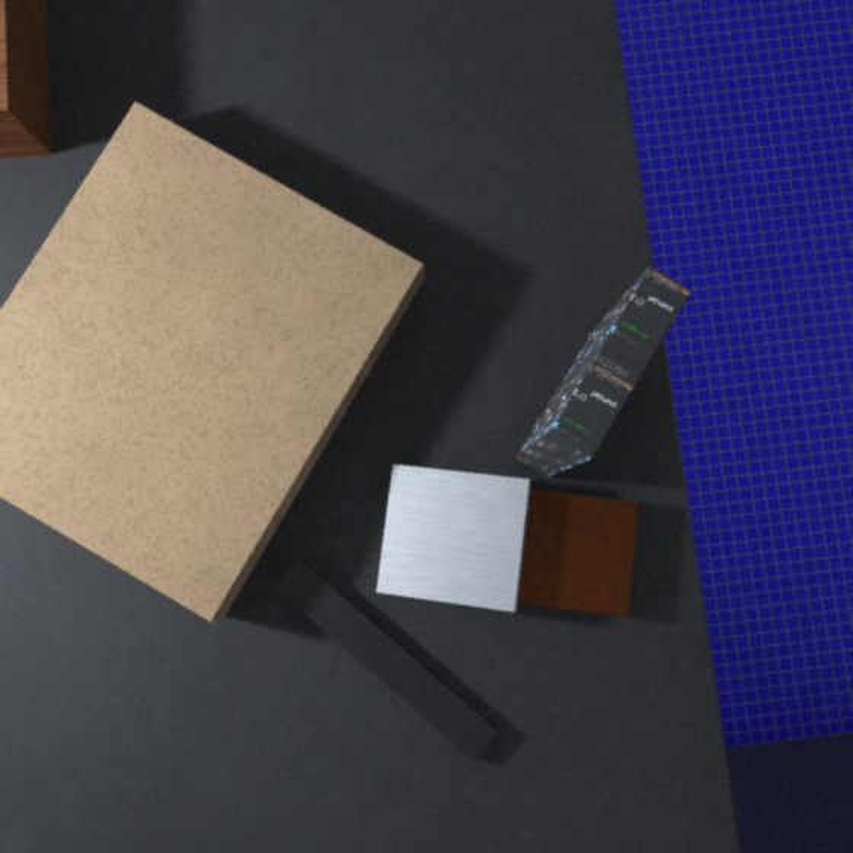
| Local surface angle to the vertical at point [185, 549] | 90 deg |
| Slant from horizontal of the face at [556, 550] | 0 deg |
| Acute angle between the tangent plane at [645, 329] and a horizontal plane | 0 deg |
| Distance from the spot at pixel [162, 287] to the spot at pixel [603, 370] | 10.9 inches |
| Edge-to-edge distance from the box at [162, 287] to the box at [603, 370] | 4.3 inches |
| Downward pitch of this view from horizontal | 83 deg |
